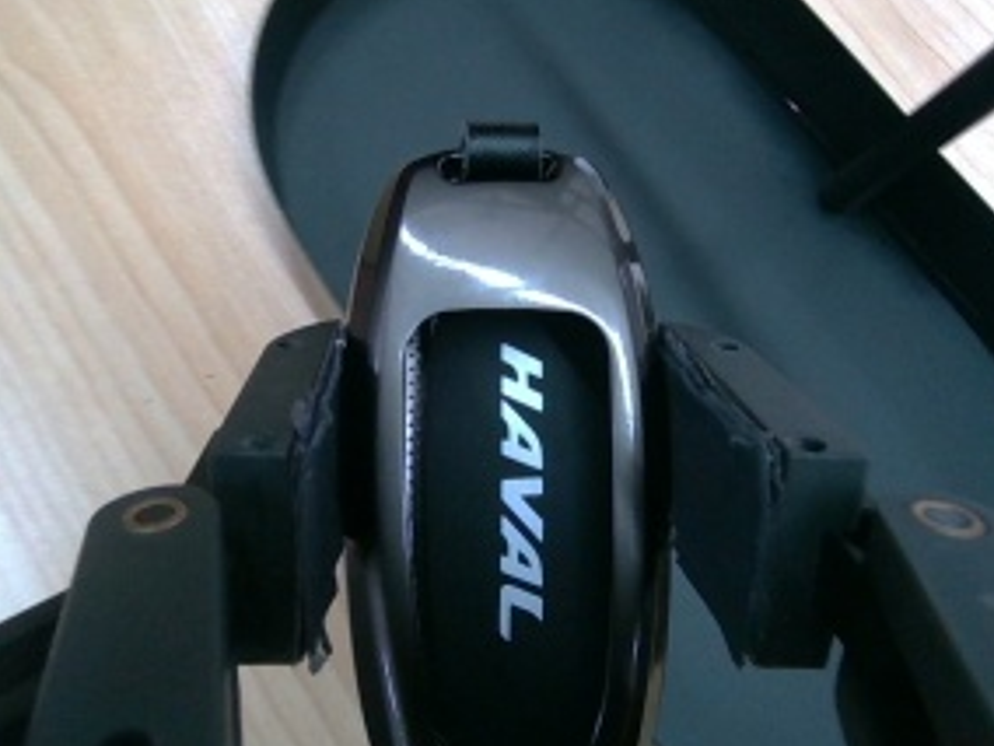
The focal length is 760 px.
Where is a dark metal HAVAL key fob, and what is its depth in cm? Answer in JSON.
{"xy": [505, 506], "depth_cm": 8.4}
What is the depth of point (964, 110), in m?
0.180
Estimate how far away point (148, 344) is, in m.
0.222
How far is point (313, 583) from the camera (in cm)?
7.5
